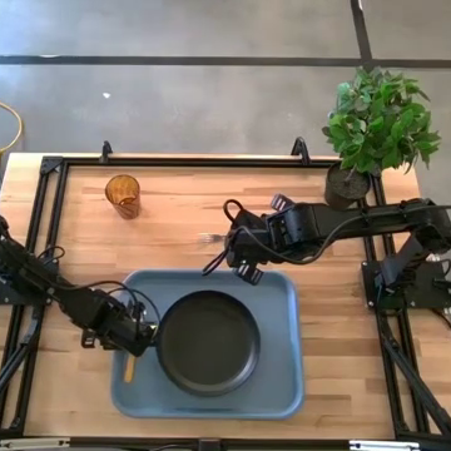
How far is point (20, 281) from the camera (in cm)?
88.6
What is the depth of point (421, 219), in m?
0.617
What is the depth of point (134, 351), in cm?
77.7
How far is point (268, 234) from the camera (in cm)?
65.3
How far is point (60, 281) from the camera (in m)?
0.718
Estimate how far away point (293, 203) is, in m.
0.778
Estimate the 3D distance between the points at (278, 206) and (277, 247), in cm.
15.7
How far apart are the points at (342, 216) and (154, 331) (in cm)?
48.8
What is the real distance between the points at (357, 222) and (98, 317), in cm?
49.4
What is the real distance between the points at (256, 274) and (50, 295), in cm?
38.0
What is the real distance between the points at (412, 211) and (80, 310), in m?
0.594
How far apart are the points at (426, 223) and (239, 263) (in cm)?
29.5
